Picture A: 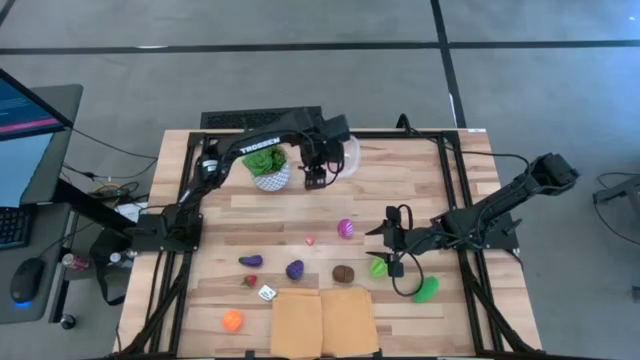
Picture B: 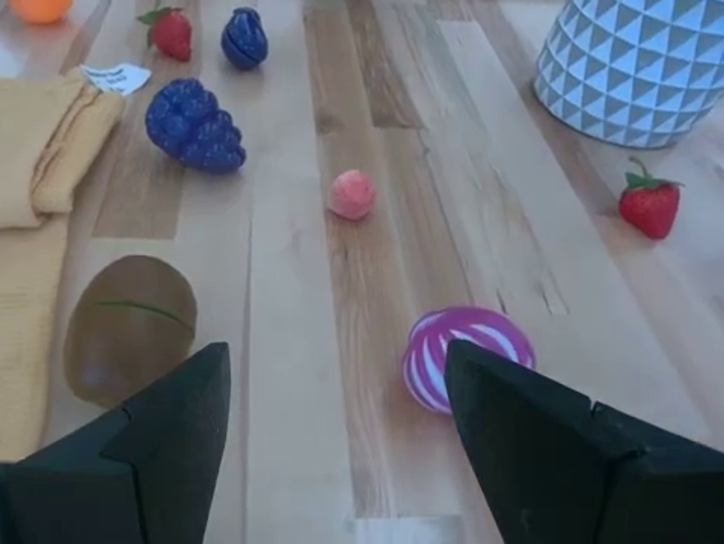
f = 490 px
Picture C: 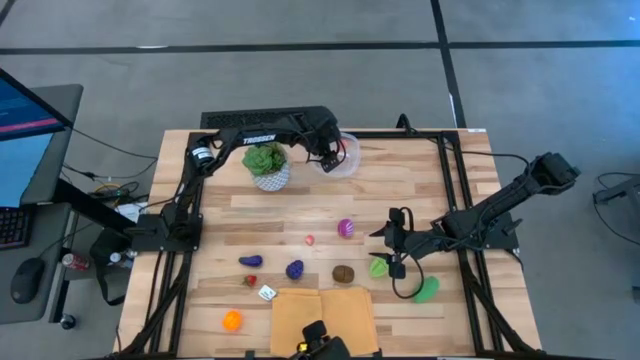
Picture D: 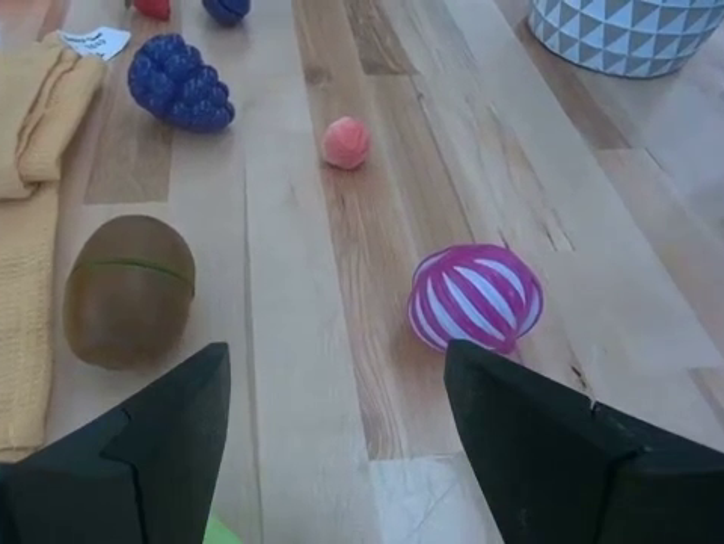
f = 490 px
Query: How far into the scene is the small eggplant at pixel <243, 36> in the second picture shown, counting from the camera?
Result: ~37.6 centimetres
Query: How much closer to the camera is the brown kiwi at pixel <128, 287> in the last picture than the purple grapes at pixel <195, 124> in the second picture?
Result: 10.0 centimetres
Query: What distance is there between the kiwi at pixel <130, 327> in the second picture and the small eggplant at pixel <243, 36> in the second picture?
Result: ~27.7 centimetres
